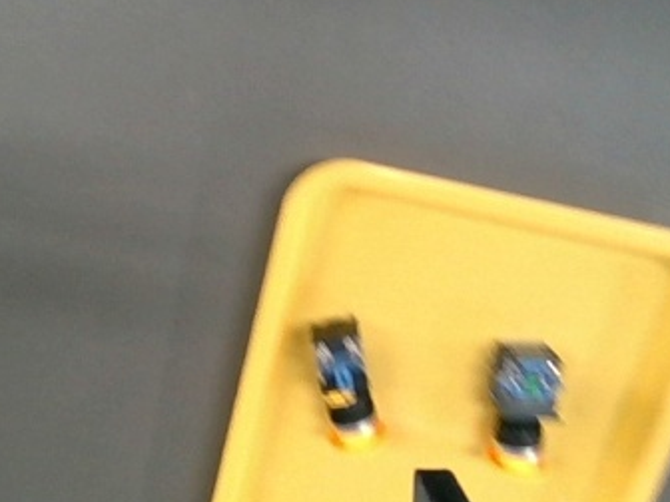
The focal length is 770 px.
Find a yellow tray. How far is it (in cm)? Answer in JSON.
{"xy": [445, 267], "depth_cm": 47.6}
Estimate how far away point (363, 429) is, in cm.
47.6
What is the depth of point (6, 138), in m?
0.476
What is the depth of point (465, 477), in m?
0.512
